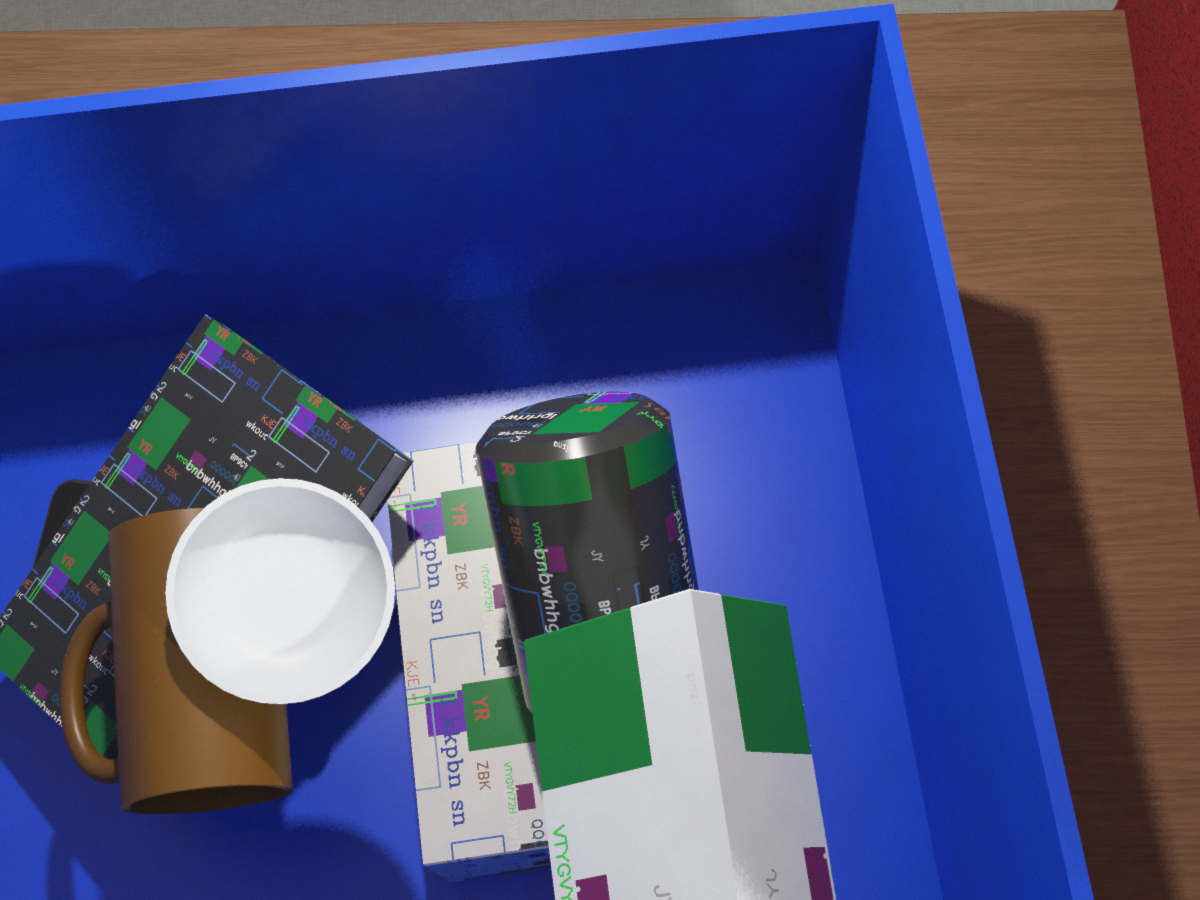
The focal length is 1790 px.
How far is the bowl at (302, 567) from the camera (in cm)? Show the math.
Real span ≈ 8.7 cm
Opposite edges: (199, 671), (360, 510)
Apparent span = √((360 − 199)² + (671 − 510)²) = 228 px
Depth = focal length × real span / apparent span = 1790 × 8.7 / 228 = 68.3 cm
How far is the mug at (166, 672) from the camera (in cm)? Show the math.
Real span ≈ 12.6 cm
Opposite edges: (140, 516), (190, 812)
Apparent span = √((190 − 140)² + (812 − 516)²) = 300 px
Depth = focal length × real span / apparent span = 1790 × 12.6 / 300 = 75.2 cm
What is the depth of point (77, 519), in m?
0.81
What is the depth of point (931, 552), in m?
0.76
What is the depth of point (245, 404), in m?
0.80
